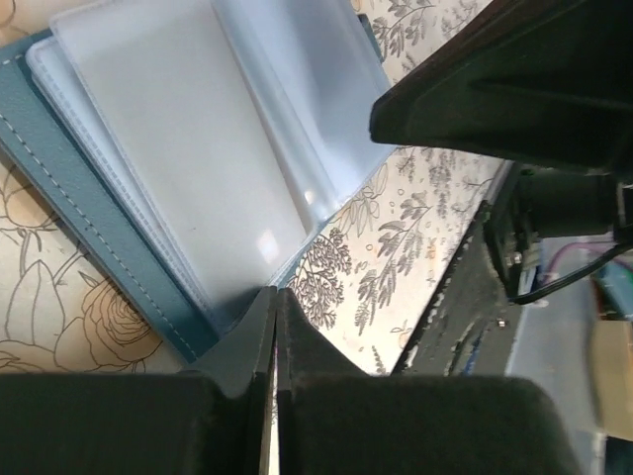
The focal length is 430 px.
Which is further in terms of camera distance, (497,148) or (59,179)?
(497,148)

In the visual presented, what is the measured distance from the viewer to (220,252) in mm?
128

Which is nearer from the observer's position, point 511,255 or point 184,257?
point 184,257

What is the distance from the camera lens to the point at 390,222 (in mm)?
230

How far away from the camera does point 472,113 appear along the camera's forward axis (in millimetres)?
149

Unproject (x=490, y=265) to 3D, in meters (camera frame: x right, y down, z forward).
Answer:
(0.136, 0.022, 0.346)

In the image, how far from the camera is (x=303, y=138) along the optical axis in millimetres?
159

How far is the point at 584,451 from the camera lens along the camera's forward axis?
591 mm

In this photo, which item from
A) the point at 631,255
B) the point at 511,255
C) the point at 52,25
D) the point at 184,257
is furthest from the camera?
the point at 631,255

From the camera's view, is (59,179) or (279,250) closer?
(59,179)

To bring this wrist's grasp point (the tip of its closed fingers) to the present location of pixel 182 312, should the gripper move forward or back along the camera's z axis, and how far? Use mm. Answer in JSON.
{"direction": "back", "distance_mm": 29}

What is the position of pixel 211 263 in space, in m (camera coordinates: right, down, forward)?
(-0.032, 0.008, 0.125)

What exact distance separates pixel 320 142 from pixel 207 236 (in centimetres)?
6.6

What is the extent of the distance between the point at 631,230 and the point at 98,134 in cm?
38.3

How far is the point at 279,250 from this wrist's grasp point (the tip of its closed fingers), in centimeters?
1.6

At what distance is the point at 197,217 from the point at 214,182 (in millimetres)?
12

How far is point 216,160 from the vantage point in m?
0.128

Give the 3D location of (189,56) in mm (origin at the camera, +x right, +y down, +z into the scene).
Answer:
(-37, -53, 122)

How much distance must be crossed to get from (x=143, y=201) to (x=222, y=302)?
39 millimetres

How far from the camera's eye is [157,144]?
0.368ft

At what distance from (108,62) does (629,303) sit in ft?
2.832

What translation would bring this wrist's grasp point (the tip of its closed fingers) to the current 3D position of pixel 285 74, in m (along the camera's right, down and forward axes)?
(0.002, -0.079, 0.005)

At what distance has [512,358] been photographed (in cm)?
36.8

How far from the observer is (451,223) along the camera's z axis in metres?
0.297

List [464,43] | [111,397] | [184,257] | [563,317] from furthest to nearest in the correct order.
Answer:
[563,317]
[464,43]
[184,257]
[111,397]

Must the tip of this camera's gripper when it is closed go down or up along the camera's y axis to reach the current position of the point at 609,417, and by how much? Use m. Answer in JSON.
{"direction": "down", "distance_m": 0.254}
